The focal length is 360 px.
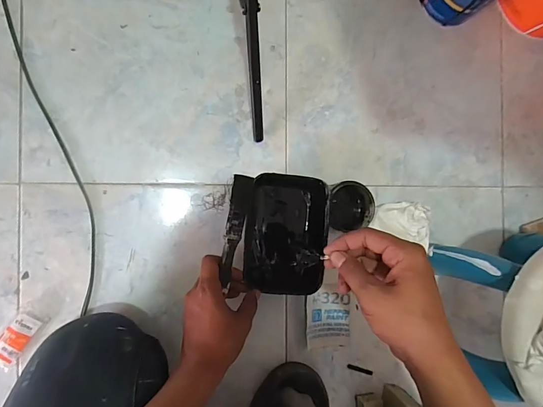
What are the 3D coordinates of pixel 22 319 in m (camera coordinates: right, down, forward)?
(-0.344, 0.160, 0.477)

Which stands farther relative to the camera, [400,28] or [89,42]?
[400,28]

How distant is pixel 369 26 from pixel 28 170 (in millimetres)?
576

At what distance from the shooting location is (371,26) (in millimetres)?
599

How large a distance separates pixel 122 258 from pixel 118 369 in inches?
6.79

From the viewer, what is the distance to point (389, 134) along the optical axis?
2.001ft

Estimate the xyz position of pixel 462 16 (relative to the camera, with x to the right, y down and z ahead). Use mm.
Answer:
(309, -304, 600)

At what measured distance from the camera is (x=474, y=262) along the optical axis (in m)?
0.498

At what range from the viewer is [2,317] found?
1.610 feet

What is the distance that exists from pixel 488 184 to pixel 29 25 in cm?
77.1

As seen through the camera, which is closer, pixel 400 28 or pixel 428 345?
pixel 428 345

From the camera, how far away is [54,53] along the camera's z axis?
509mm

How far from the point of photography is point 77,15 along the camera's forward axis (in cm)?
51.6

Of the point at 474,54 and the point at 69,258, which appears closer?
the point at 69,258

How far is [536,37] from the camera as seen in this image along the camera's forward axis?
0.657m

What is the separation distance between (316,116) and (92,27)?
365mm

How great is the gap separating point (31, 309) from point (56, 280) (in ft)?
0.162

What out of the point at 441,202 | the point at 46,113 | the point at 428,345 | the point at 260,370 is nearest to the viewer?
the point at 428,345

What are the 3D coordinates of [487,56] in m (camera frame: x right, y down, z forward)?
(0.375, -0.256, 0.646)

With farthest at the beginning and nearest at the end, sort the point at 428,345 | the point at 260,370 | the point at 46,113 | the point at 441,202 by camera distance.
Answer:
the point at 441,202, the point at 260,370, the point at 46,113, the point at 428,345

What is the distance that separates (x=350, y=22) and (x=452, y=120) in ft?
0.787

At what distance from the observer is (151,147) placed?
0.532m

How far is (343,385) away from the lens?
593 mm
